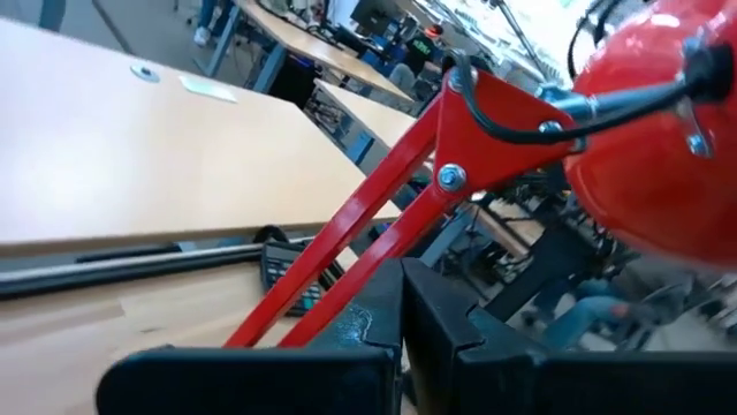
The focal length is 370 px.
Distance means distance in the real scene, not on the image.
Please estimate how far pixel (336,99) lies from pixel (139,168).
Approximately 5.7 feet.
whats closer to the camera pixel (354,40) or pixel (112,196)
Pixel (112,196) is in front.
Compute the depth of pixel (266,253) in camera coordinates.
Approximately 2.4 feet.
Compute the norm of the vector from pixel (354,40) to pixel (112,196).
Roughly 13.0 feet.
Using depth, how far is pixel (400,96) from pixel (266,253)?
Looks like 10.0 feet.
